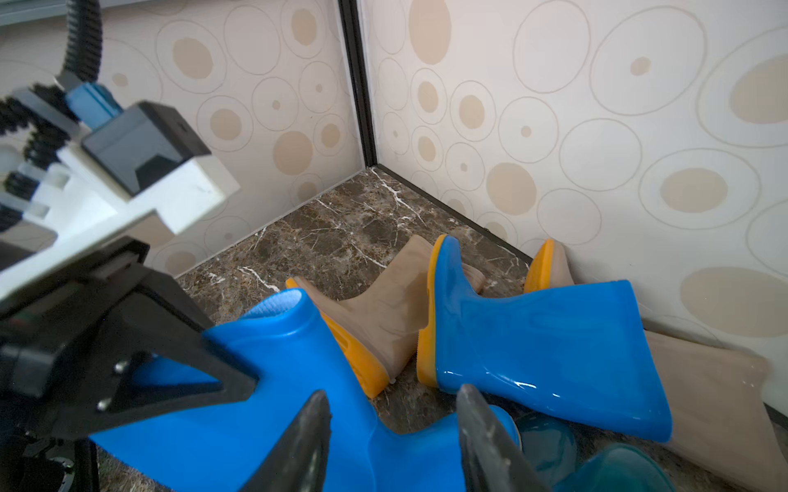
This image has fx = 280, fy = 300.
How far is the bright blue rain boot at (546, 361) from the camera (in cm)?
34.7
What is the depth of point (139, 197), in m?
0.11
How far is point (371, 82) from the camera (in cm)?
69.2
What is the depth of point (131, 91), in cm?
45.3
